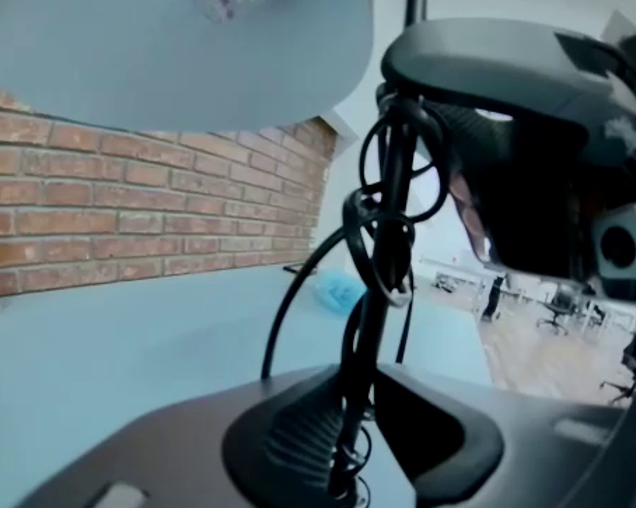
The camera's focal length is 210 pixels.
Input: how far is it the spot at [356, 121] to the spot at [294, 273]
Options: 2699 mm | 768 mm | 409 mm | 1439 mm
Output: 768 mm
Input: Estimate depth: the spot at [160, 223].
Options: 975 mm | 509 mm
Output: 509 mm
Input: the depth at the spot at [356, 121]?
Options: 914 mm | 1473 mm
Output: 914 mm
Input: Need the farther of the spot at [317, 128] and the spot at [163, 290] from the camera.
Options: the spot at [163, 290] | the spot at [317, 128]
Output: the spot at [317, 128]
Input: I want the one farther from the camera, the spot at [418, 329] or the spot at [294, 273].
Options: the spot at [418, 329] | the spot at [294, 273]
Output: the spot at [294, 273]
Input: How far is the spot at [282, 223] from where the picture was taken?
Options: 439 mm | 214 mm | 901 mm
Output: 901 mm
